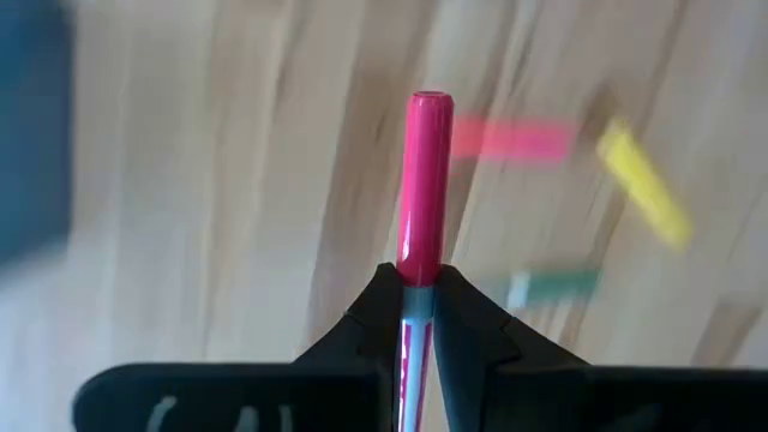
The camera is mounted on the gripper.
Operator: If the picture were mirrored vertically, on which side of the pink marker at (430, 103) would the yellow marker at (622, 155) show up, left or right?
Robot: right
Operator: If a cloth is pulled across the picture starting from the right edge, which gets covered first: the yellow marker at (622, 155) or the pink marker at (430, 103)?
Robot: the yellow marker
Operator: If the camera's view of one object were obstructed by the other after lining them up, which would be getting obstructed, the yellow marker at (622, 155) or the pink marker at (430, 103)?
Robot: the yellow marker
